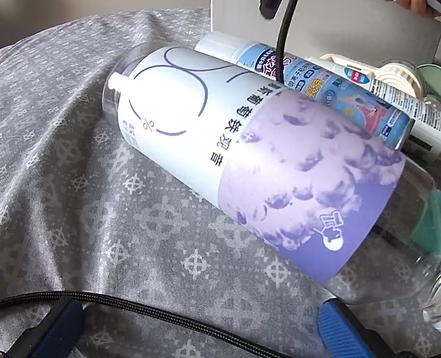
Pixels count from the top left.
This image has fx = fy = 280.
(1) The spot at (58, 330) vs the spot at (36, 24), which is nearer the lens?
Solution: The nearer one is the spot at (58, 330).
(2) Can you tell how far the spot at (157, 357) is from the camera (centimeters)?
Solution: Depth: 9.6 cm.
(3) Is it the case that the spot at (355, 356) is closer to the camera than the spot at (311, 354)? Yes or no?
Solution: Yes
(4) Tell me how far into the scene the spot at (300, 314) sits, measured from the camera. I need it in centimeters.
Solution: It's 11.1 cm away.
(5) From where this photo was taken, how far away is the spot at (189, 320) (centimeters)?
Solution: 10.7 cm or so.
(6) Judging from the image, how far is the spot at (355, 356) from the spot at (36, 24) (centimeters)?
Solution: I'd say 163.1 cm.
